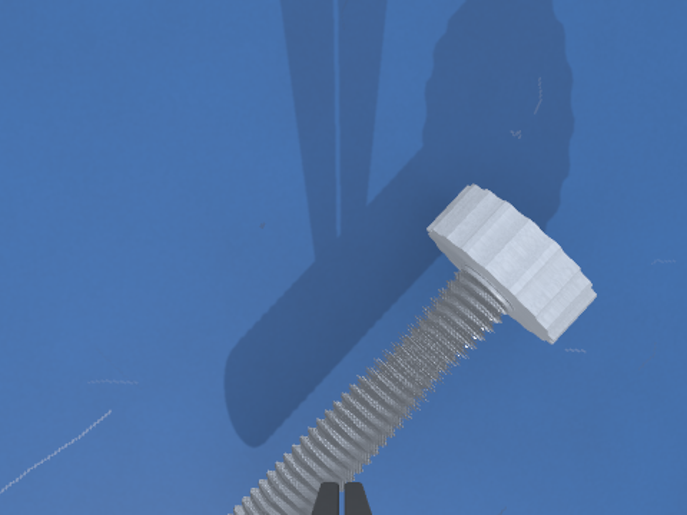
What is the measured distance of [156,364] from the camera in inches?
4.82

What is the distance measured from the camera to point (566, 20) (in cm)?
12.6

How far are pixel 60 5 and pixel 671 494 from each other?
0.124 m

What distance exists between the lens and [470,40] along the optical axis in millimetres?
124

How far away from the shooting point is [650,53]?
0.423 ft

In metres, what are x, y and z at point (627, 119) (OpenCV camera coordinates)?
(0.045, -0.022, 0.130)

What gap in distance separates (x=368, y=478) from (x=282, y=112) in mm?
59

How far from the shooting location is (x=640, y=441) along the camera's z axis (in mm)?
138

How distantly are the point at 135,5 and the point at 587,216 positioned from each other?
76 mm

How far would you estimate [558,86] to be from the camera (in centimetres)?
12.7

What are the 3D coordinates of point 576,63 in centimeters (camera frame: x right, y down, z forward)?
(3.6, -3.0, 12.7)

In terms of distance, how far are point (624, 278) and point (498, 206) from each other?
0.037 m

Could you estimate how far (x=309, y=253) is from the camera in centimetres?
12.4

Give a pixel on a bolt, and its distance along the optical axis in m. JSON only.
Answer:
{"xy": [480, 293], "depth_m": 0.114}

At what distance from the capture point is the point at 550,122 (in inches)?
5.03
